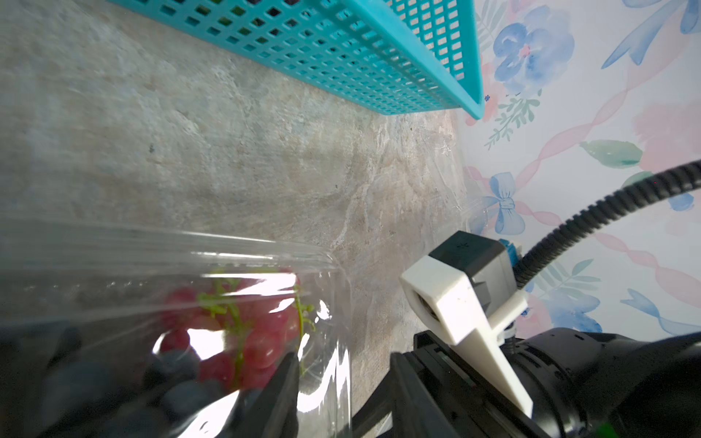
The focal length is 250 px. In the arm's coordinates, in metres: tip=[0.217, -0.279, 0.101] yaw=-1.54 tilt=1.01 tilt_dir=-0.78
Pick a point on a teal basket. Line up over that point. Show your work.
Teal basket: pixel (373, 55)
Going straight down, the gripper lands at: (236, 326)
Offset right in the picture ≈ 0.037 m
Offset up in the picture ≈ 0.155 m
Picture right, in the arm's axes = (cos(yaw), sin(yaw)) = (cos(-1.54), sin(-1.54)) = (0.031, -1.000)
Picture up, in the arm's axes = (-sin(yaw), cos(yaw)) = (1.000, 0.031)
Move = offset right × picture right + offset up × picture up = 0.037 × (0.031, -1.000) + 0.155 × (1.000, 0.031) = (0.156, -0.032) m
Target = tip + move = (0.217, -0.279) + (0.156, -0.032) = (0.373, -0.311) m
Distance to move = √(0.156² + (-0.032)²) = 0.159 m
Lined up to begin with (within 0.02 m)? 0.159 ≥ 0.02, so no
